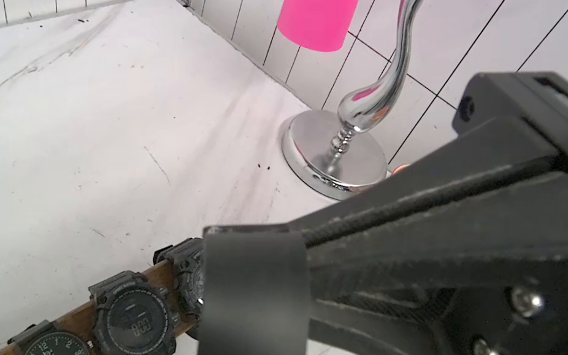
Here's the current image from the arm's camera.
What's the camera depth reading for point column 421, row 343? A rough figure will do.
12 cm.

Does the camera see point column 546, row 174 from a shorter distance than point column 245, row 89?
Yes.

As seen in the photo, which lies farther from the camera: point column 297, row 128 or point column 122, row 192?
Point column 297, row 128.

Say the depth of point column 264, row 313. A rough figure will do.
8 cm.

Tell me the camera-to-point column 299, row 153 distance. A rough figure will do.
53 cm.

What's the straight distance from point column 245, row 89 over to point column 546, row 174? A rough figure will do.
53 cm.

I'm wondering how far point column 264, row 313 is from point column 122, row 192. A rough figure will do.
37 cm.

